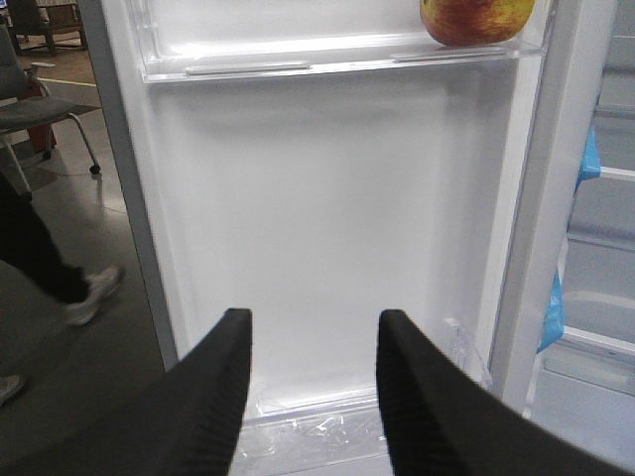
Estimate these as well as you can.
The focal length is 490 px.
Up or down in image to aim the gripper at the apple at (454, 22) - up
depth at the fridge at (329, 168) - 43.5 cm
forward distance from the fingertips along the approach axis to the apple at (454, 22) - 26.3 cm
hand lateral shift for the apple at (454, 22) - right 9.8 cm
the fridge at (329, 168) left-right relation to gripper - right
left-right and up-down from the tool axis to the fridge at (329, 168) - right 1.5 cm, then down 3.8 cm
